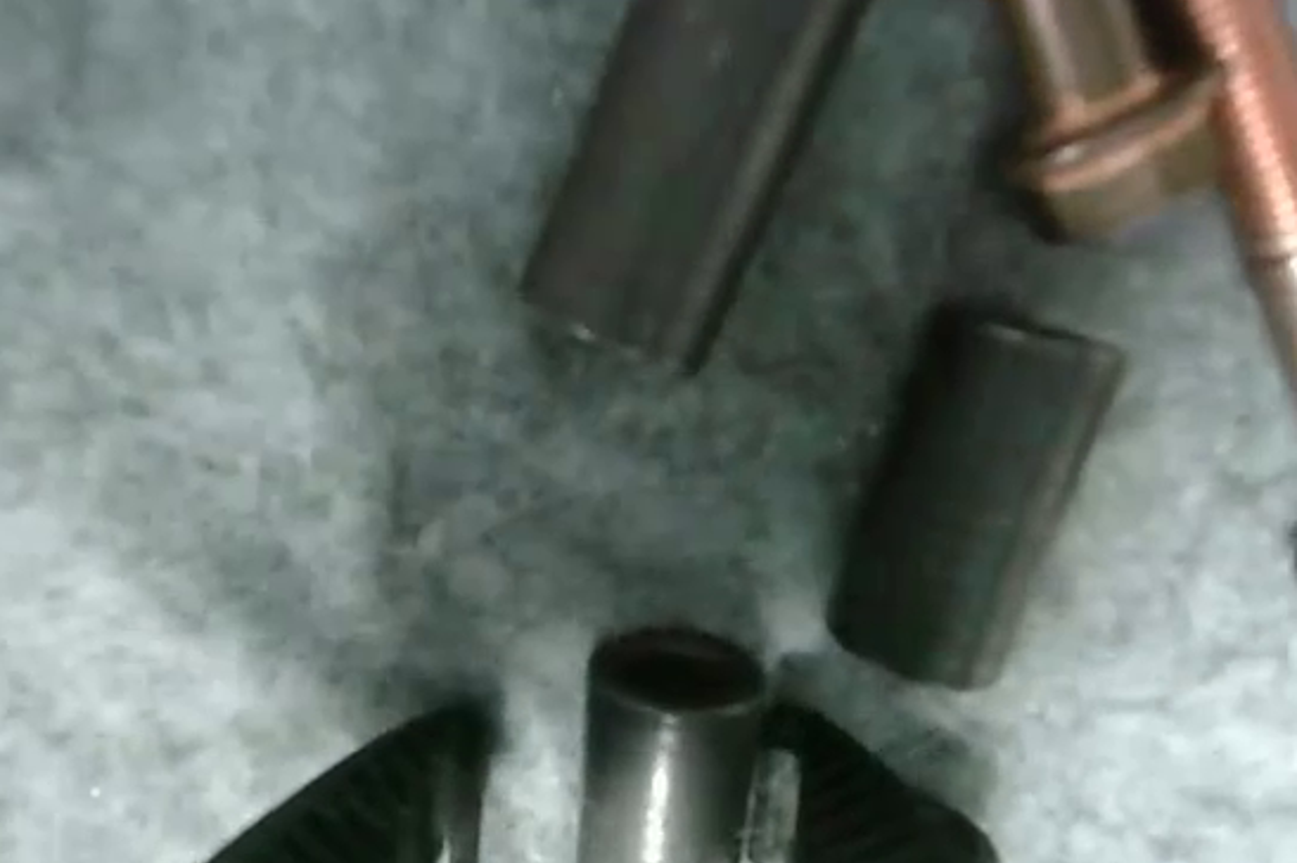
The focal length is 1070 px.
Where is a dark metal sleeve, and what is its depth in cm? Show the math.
Location: (669, 795)
Edges: (582, 801), (746, 811)
Size in pixels = √((746 − 582)² + (811 − 801)²) = 164 px
Physical size ≈ 1.8 cm
Distance = focal length × physical size ÷ size in pixels = 1070 × 1.8 ÷ 164 = 11.7 cm
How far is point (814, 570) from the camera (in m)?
0.123
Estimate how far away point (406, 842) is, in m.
0.103
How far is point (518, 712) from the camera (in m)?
0.129
